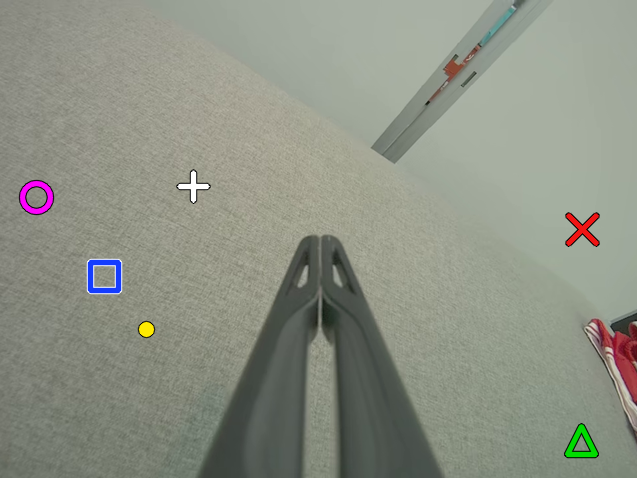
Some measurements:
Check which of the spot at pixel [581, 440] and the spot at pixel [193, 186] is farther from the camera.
spot at pixel [581, 440]
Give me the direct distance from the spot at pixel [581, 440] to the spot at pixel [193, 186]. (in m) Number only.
0.420
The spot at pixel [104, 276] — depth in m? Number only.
0.161
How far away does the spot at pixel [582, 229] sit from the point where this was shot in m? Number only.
0.849
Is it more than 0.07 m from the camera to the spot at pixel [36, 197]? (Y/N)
Y
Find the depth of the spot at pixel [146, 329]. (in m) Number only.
0.160
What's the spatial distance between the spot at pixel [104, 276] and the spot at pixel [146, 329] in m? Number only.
0.035
